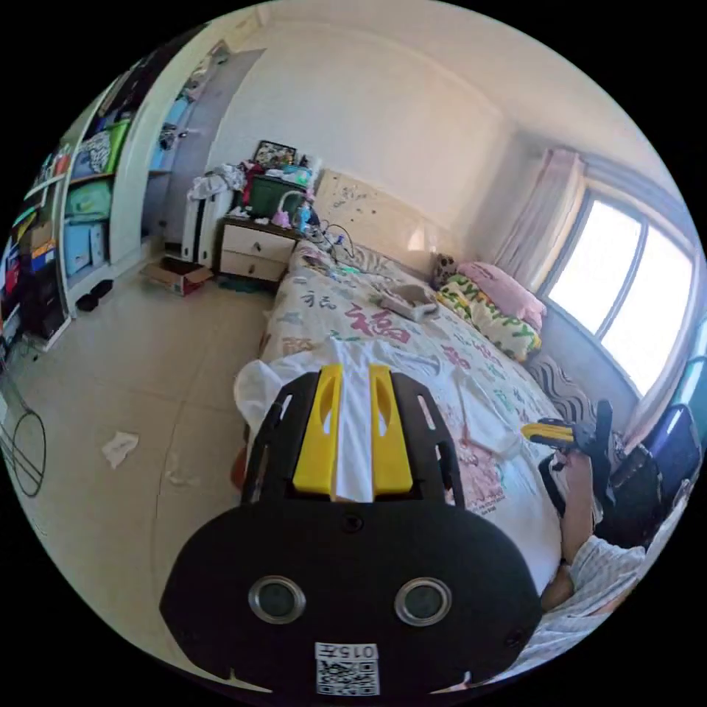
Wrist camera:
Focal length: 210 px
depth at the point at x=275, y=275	1.50m.
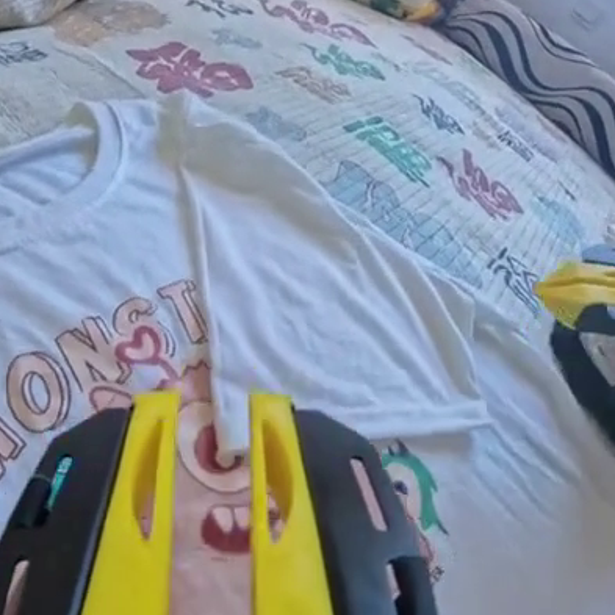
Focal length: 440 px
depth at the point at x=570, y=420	0.38m.
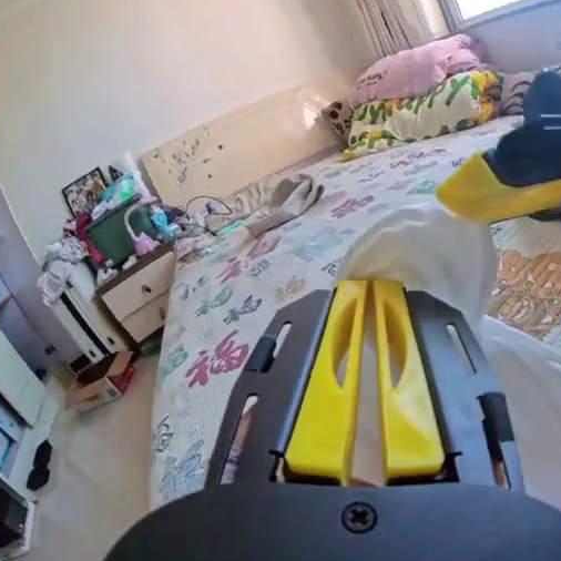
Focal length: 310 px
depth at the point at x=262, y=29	2.16m.
